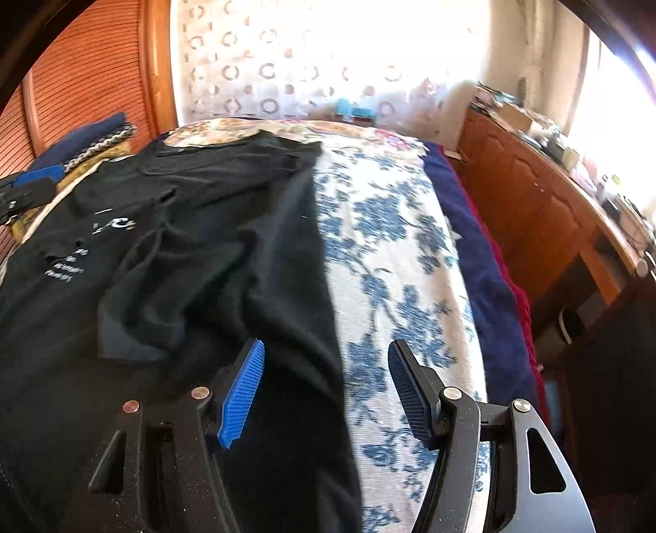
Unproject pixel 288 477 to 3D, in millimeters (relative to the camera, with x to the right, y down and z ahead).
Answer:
(-19, 95, 95)

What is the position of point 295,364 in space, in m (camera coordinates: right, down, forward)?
(-0.016, 0.044, 0.126)

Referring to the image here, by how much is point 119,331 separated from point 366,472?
0.559ft

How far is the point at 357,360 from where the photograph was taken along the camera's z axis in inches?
5.53

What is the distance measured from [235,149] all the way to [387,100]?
180.8cm

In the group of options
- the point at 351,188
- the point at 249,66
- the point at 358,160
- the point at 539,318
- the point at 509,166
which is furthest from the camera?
the point at 249,66

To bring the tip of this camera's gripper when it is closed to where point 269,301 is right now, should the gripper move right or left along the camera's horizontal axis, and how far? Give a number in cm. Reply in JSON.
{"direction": "left", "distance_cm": 3.4}

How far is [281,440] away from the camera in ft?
0.35

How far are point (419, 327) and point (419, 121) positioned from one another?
2.04 meters

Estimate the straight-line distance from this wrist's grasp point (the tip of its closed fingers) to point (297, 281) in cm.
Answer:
5.2

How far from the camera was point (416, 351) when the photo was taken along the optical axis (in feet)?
0.49

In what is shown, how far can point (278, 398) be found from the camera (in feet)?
0.38

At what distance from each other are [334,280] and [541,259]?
1.21 metres

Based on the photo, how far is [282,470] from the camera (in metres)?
0.10

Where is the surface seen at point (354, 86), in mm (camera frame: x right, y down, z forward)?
(207, -1447, 1506)

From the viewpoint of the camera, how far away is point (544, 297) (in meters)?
0.84

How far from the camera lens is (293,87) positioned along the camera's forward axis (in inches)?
60.38

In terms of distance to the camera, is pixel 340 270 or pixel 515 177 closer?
pixel 340 270

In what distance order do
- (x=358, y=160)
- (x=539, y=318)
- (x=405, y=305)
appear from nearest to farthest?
1. (x=405, y=305)
2. (x=358, y=160)
3. (x=539, y=318)

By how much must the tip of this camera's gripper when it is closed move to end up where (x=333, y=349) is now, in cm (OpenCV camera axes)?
(0.2, 0.2, 0.7)

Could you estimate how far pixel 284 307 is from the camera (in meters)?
0.14

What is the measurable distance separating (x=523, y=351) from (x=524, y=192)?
101.7 cm

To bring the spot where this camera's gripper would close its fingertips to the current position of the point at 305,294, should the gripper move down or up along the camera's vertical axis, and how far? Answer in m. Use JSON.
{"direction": "up", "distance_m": 0.027}

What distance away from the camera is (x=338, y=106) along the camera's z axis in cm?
161.0

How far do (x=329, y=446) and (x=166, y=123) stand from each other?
2.44 m

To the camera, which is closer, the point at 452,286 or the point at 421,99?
the point at 452,286

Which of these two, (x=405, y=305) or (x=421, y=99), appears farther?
(x=421, y=99)
